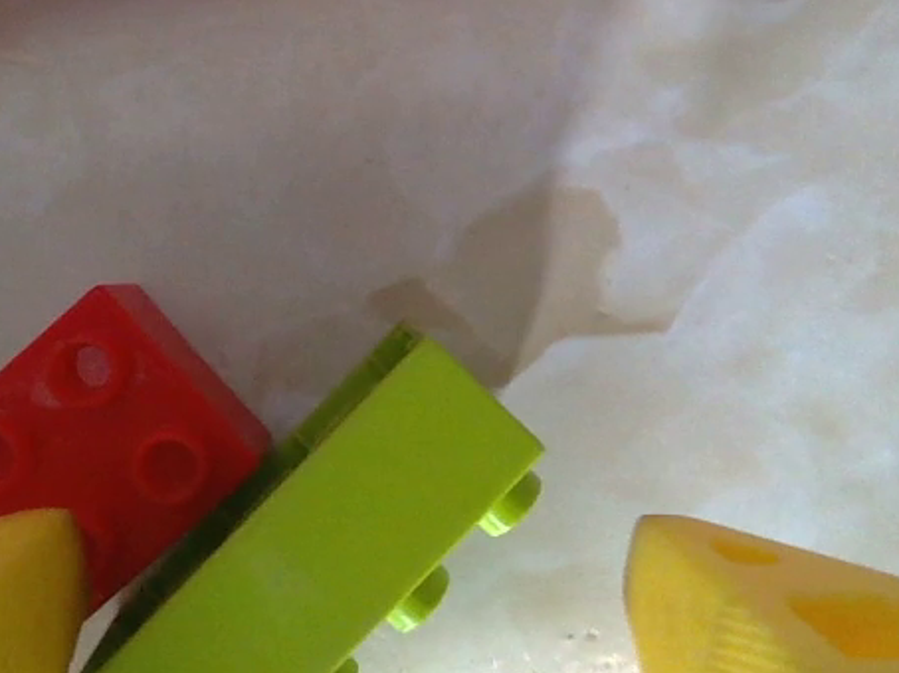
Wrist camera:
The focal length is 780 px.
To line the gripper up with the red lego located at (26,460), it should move 4.1 cm left and 0.9 cm up.
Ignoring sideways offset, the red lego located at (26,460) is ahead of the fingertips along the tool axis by 0.6 cm.
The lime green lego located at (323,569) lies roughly 0.8 cm from the fingertips.
